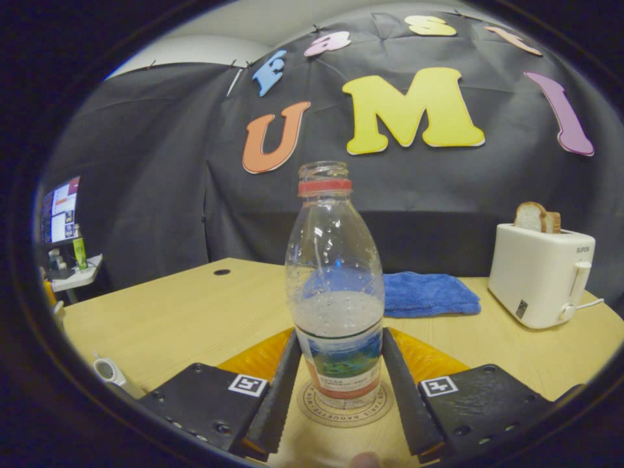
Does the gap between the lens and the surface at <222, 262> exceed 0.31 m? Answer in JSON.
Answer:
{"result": true}
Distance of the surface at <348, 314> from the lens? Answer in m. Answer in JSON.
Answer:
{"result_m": 0.099}
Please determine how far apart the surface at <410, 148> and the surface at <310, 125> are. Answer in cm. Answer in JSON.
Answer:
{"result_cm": 34.6}
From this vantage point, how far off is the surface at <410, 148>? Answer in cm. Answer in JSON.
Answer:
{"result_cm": 40.8}
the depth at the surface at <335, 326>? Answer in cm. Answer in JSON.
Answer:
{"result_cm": 9.8}
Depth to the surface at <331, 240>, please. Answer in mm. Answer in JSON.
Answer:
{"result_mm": 104}
